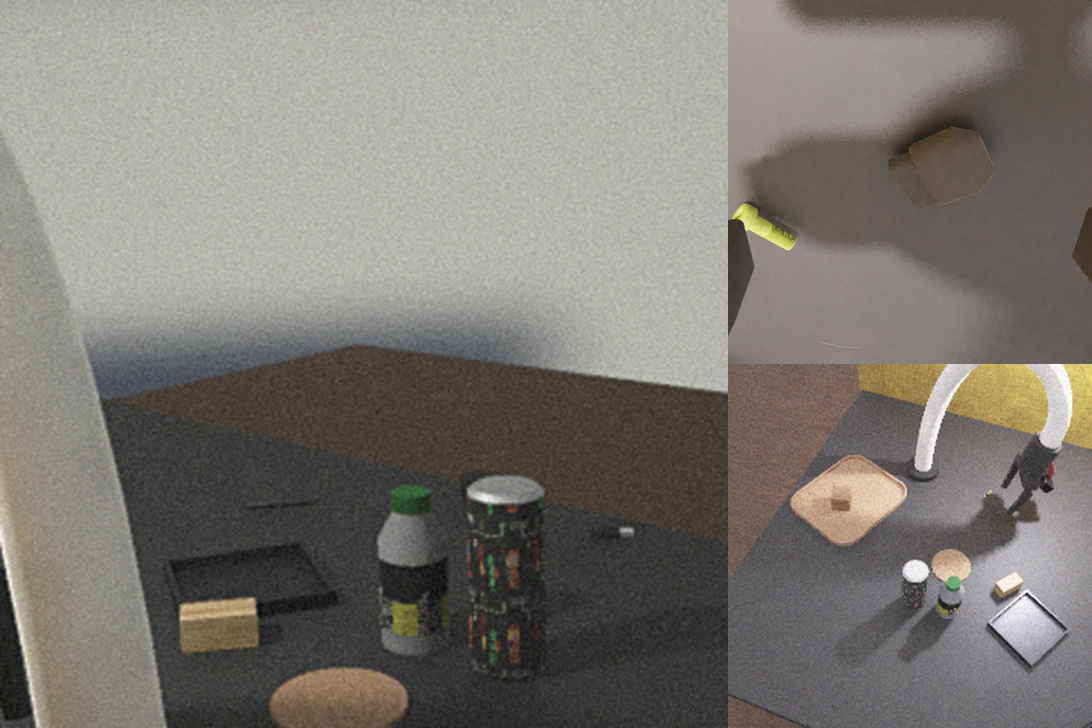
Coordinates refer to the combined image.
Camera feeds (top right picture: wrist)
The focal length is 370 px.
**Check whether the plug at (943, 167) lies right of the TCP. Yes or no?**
yes

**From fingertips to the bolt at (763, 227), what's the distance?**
2.5 in

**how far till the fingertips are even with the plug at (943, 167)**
1.0 in

